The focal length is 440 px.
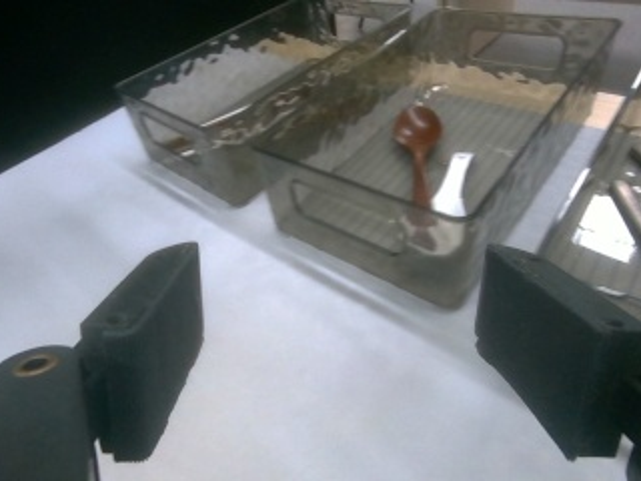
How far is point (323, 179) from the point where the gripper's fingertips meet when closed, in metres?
0.147

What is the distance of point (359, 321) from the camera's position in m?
0.269

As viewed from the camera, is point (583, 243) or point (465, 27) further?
point (465, 27)

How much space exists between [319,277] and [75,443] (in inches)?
9.97

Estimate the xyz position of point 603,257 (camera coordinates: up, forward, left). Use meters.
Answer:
(-0.011, 0.278, -0.176)

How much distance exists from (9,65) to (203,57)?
0.303 m

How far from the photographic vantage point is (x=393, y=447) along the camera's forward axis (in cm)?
21.5

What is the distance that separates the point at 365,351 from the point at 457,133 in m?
0.230

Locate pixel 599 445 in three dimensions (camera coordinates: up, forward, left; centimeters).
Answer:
(-3.2, 6.9, -4.3)

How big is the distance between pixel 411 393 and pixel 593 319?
17.9 cm

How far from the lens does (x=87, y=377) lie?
0.062 meters

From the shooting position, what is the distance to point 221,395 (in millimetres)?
247

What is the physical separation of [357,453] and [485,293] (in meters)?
0.154

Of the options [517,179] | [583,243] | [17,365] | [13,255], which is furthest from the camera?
[13,255]

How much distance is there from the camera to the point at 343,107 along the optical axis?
36.3 centimetres

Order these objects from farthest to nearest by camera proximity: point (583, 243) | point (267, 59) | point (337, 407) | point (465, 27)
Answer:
point (267, 59), point (465, 27), point (583, 243), point (337, 407)

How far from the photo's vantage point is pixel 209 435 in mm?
231

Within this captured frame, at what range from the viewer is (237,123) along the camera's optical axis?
1.050 feet

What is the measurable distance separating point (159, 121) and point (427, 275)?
0.250 meters

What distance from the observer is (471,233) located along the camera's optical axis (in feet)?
0.725

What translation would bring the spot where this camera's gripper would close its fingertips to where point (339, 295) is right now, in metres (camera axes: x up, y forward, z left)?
(-0.029, 0.173, -0.009)

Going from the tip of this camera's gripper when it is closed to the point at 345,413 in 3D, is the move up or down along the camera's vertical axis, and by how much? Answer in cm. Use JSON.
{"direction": "down", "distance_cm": 8.5}

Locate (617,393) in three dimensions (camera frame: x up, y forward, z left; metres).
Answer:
(-0.023, 0.067, -0.045)

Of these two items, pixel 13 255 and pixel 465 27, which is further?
pixel 465 27

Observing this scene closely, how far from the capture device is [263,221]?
34.7 cm

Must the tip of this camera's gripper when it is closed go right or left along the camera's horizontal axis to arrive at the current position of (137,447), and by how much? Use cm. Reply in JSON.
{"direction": "left", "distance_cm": 3.2}
